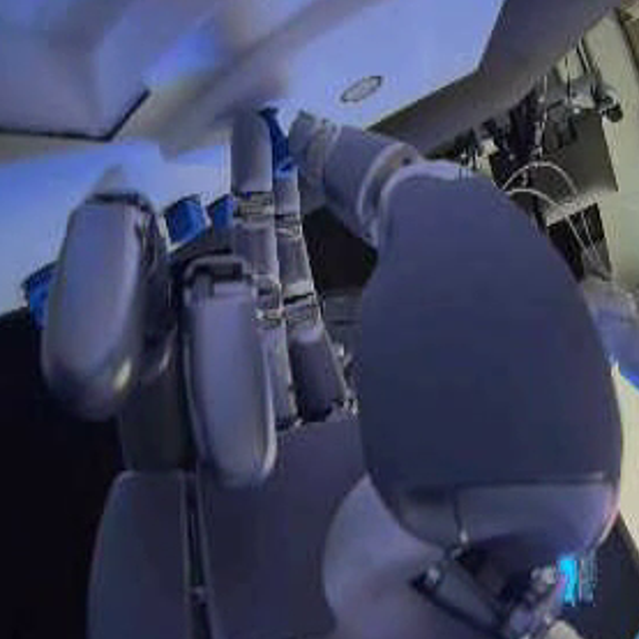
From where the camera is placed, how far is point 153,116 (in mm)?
88

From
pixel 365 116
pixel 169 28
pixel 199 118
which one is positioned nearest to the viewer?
pixel 169 28

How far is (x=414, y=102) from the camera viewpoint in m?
0.21

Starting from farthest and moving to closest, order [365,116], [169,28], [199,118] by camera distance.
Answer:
[365,116] > [199,118] > [169,28]

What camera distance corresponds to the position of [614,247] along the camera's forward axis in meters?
1.75

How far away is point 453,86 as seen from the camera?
0.21 metres

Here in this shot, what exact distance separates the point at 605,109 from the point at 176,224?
1.60 metres

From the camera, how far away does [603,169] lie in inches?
36.08

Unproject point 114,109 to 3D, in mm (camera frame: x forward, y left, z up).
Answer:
(52, 46, 33)

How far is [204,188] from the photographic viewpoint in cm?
16.6

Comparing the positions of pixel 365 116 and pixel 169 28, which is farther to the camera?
pixel 365 116

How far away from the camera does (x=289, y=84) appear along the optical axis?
0.323 ft

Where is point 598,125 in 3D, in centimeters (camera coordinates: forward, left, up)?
(87.4, -122.9, 62.2)

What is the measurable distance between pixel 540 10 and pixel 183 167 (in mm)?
226

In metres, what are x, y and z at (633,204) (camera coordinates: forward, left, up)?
(1.546, -2.457, 0.584)

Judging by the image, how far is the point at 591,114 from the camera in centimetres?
88.4

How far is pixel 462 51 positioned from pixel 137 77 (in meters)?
0.18

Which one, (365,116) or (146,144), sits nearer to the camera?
(146,144)

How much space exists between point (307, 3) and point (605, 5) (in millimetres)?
263

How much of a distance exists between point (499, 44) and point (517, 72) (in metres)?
0.13

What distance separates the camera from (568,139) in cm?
98.5

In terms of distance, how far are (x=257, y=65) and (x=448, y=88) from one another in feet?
0.66

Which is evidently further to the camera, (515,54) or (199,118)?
(515,54)
